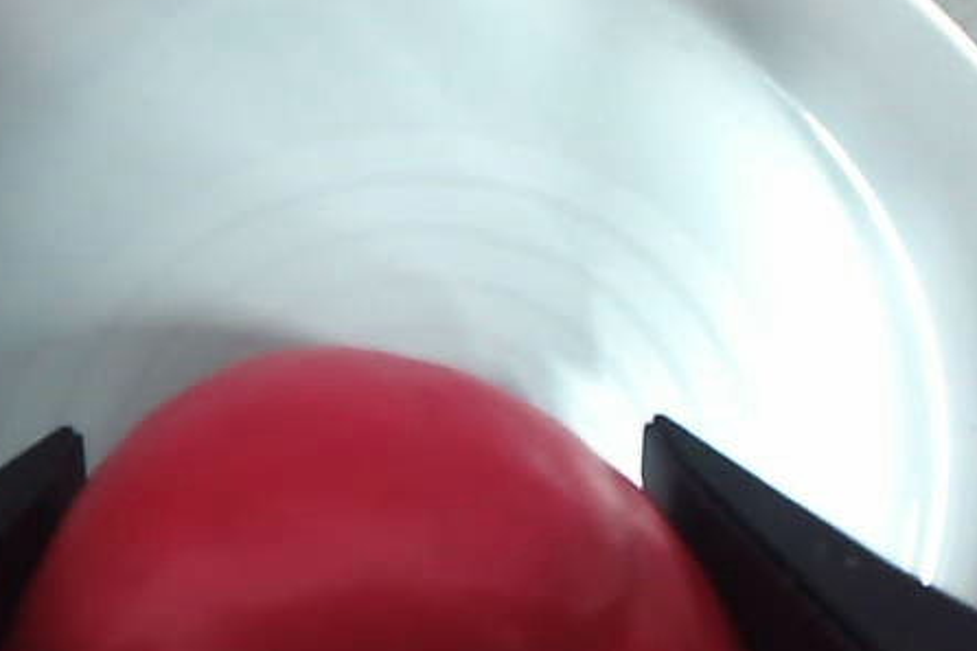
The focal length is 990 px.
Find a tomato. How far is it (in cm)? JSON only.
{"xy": [340, 540], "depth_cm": 7.8}
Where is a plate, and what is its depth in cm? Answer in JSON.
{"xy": [535, 106], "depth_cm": 12.8}
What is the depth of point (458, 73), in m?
0.13
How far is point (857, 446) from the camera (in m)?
0.14
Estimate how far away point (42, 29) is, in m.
0.12
